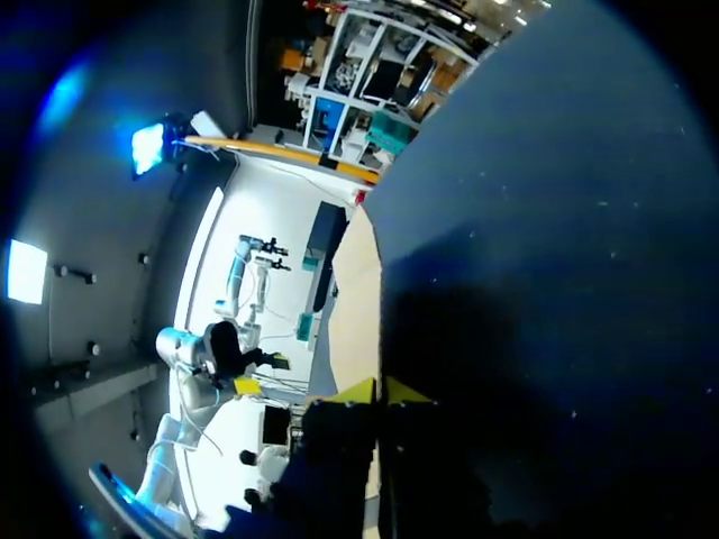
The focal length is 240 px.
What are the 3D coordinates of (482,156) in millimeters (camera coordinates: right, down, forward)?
(86, -107, 155)

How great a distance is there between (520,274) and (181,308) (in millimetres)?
3443

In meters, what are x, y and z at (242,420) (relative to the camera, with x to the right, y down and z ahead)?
(-1.925, 1.894, 2.590)

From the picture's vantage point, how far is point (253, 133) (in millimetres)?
2772

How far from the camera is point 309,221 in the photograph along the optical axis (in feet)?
10.65

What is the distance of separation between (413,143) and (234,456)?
4.17 metres

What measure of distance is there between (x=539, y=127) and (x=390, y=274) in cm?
23.0

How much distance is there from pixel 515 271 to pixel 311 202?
357.0cm

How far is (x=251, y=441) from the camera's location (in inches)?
101.00

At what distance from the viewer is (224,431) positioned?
2.46 metres

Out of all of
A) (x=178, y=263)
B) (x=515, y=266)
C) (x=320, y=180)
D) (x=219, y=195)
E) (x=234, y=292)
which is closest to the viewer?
(x=515, y=266)

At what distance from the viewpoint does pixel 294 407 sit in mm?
1887

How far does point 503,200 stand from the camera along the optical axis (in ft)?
0.42

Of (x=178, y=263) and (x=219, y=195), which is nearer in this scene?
(x=178, y=263)

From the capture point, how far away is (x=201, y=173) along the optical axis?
2.47m

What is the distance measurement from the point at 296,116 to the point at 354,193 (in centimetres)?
161.4

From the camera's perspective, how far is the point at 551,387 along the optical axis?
0.07 meters

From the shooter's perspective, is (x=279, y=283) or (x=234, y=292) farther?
(x=279, y=283)

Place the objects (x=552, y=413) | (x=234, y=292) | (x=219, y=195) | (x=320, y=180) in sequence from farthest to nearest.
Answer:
(x=320, y=180) > (x=219, y=195) > (x=234, y=292) > (x=552, y=413)

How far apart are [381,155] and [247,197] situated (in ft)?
6.76

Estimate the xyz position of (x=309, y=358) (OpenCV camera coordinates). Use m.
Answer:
(-0.901, 0.948, 3.000)

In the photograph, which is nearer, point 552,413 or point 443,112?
point 552,413

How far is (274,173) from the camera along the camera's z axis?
3124mm
